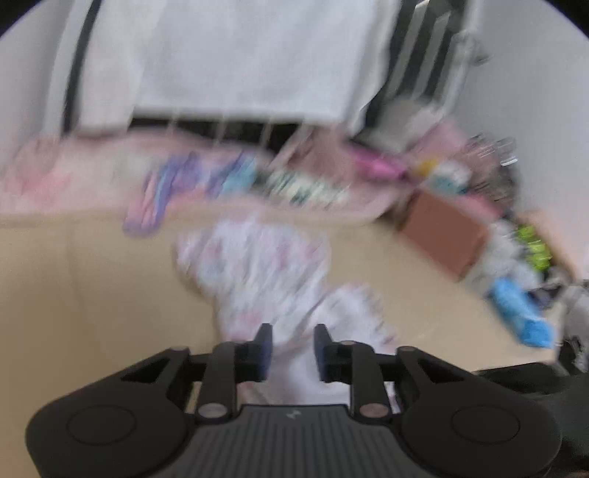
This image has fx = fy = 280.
more distant: pixel <242, 420> or pixel <229, 97> ... pixel <229, 97>
pixel <253, 104> or pixel <166, 243> in front ... pixel <166, 243>
dist pixel <166, 243> to pixel <480, 138> ... 1131 mm
depth of pixel <480, 138> ... 808 mm
foreground pick, pixel <402, 173> vs pixel <246, 163> ... pixel <246, 163>
direct distance pixel <246, 163>–pixel <229, 97> ... 197 mm
Euclidean pixel <402, 173>–pixel <242, 420> ... 734 mm
